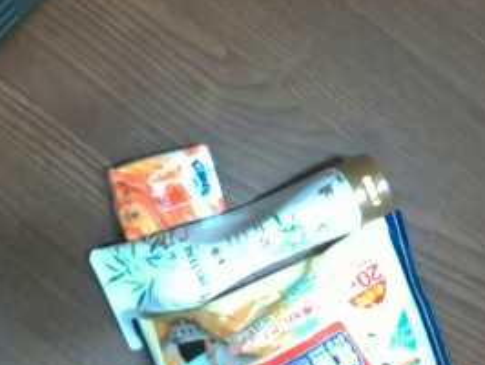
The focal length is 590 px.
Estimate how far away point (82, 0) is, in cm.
44.3
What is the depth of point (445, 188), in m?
0.464
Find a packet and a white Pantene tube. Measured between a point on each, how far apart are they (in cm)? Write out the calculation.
Packet: pixel (316, 342), depth ≈ 41.7 cm
White Pantene tube: pixel (163, 271), depth ≈ 41.1 cm
Gap across the image ≈ 11.9 cm
Depth gap = 41.7 − 41.1 = 0.6 cm
Straight-line distance = √(gap across the image² + depth gap²) = √(11.9² + 0.6²) = 11.9 cm
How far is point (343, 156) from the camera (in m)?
0.458
